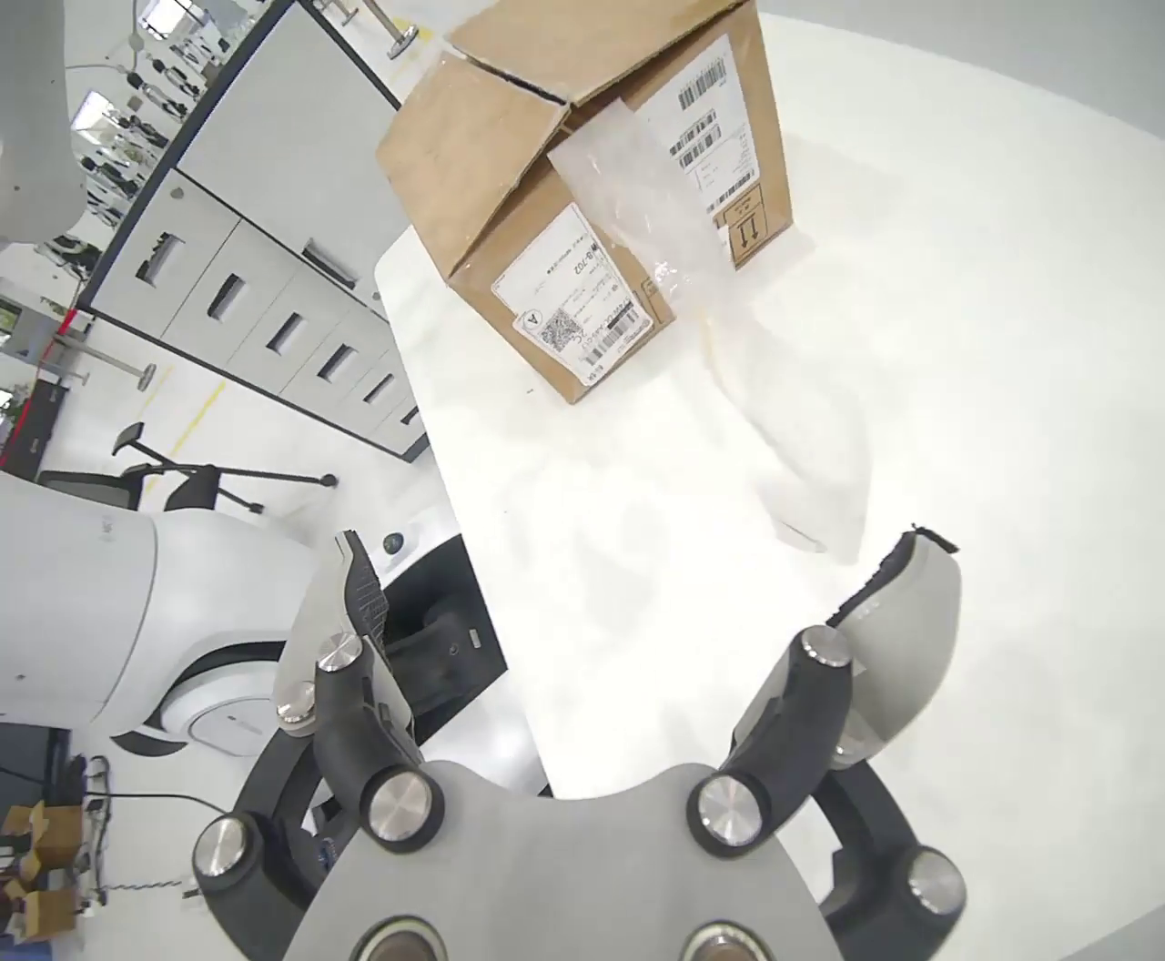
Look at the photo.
- Hey, how wide's the white label at (572, 301)?
- 8.4 centimetres
